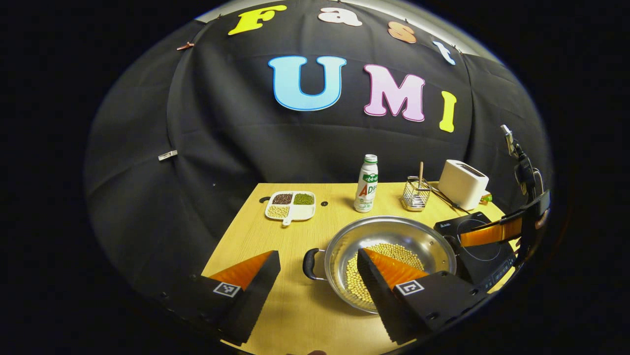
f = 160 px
the spot at (276, 176) camera distance (meters): 0.691
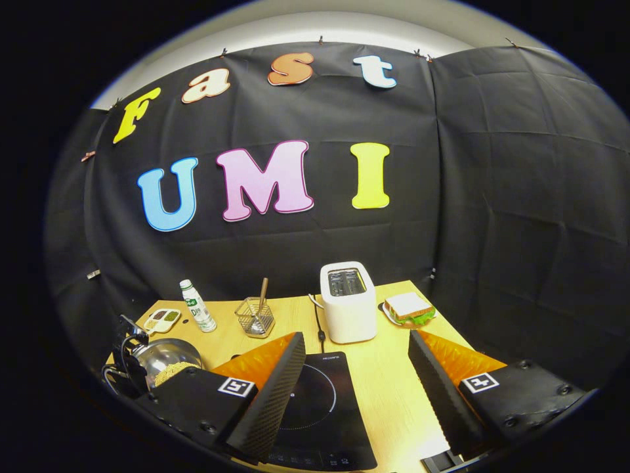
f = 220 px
the spot at (324, 222) camera distance (meters): 0.864
